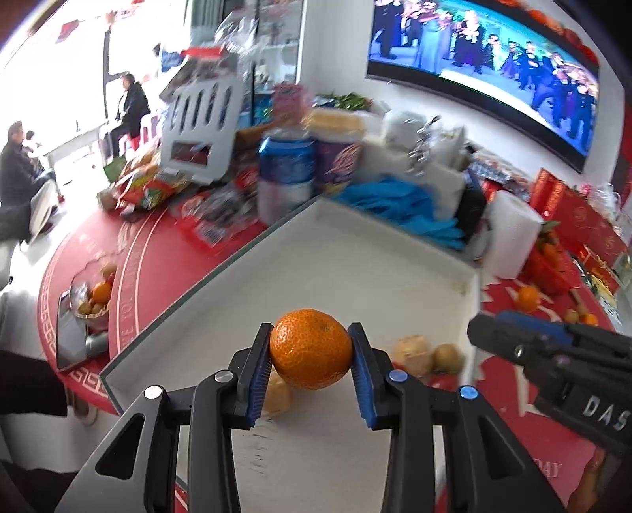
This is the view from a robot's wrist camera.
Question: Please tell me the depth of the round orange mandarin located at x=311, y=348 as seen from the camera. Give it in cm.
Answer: approximately 9.0 centimeters

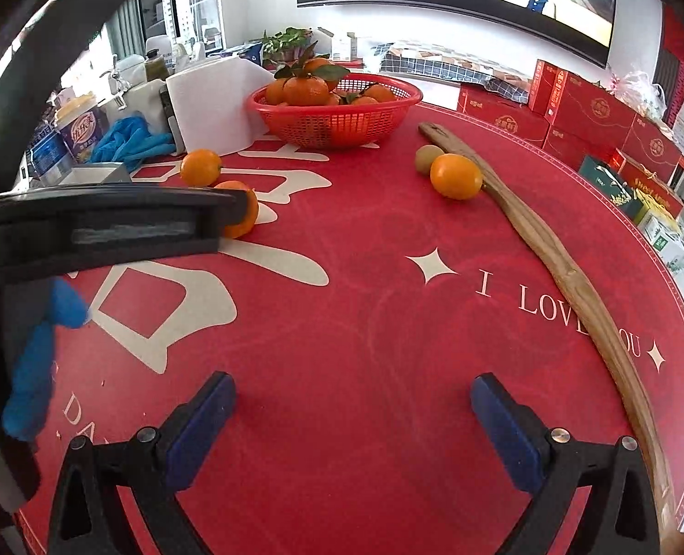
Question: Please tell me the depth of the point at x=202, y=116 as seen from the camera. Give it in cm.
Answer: approximately 21.5 centimeters

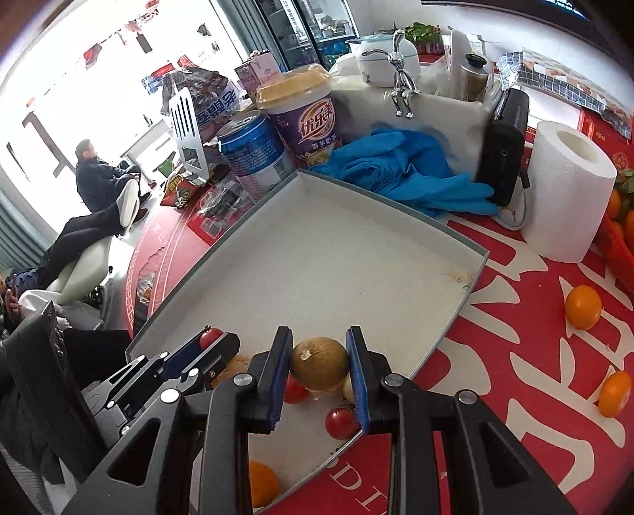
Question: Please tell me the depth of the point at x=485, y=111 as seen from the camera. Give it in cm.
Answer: approximately 13.5 centimeters

